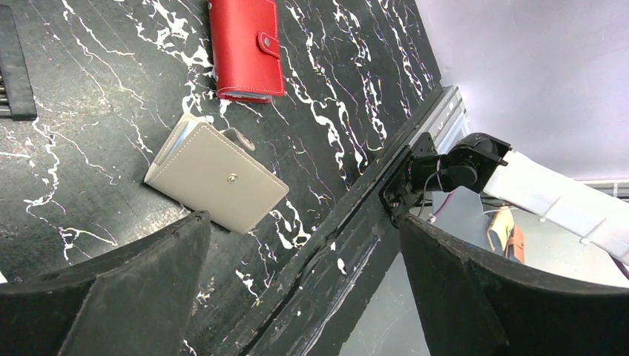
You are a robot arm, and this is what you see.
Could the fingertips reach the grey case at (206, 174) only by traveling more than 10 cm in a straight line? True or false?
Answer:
true
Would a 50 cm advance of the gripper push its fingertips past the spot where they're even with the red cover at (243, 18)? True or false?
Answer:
true
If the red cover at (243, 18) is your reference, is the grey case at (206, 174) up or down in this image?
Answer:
down
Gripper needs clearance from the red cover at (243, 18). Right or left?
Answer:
right
